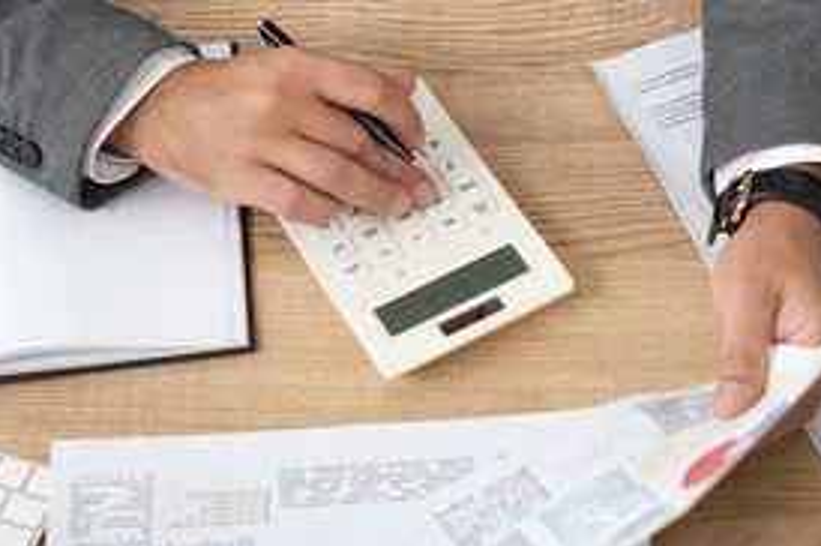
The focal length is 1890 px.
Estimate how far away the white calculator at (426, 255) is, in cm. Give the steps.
Edge pixels: (416, 85), (572, 290)
Real size ≈ 14.7 cm
Apparent size = sqrt((572 - 416)^2 + (290 - 85)^2) = 258 px
Distance = focal length * real size / apparent size = 1890 * 14.7 / 258 = 107.7 cm
